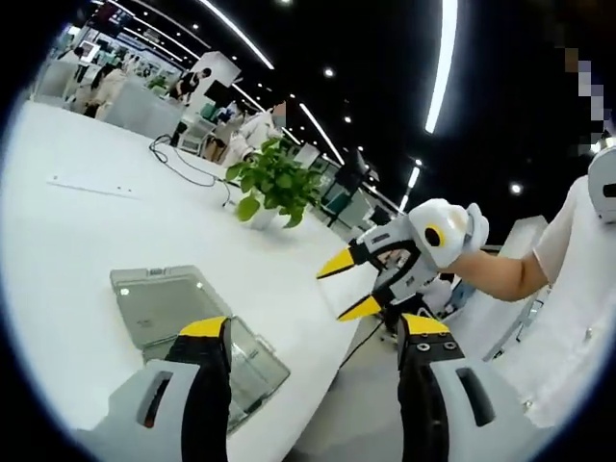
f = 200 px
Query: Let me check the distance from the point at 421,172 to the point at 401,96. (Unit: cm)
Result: 207.0 cm.
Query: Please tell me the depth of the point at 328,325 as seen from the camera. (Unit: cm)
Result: 47.8 cm.
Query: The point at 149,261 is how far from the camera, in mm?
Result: 260 mm.
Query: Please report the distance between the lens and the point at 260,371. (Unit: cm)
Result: 23.5 cm.
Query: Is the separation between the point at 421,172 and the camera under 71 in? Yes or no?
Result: No.
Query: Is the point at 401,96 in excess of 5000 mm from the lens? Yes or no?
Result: No.
